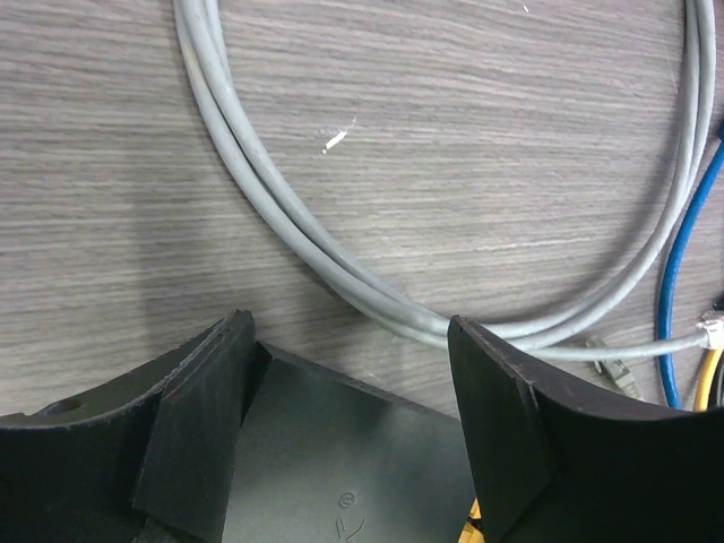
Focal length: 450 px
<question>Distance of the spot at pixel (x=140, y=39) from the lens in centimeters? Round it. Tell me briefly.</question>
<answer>Approximately 13 cm.</answer>
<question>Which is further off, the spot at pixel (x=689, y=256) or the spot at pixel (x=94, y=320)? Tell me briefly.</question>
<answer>The spot at pixel (x=689, y=256), I'd say.</answer>
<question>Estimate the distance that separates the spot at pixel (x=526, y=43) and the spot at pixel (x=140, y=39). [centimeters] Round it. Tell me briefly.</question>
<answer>16 cm or so.</answer>
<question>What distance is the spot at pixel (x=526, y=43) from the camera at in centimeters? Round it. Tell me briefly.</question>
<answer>Its depth is about 20 cm.</answer>
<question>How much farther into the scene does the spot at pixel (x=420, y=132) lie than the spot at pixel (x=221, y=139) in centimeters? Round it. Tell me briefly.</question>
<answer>4 cm.</answer>
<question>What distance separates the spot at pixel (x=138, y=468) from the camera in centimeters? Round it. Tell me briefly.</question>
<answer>Its depth is about 7 cm.</answer>
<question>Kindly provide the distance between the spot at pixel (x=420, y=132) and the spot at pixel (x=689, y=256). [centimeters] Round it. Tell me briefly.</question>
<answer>Around 19 cm.</answer>
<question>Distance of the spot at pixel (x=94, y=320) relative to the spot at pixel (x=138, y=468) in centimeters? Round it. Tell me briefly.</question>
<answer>Roughly 8 cm in a straight line.</answer>
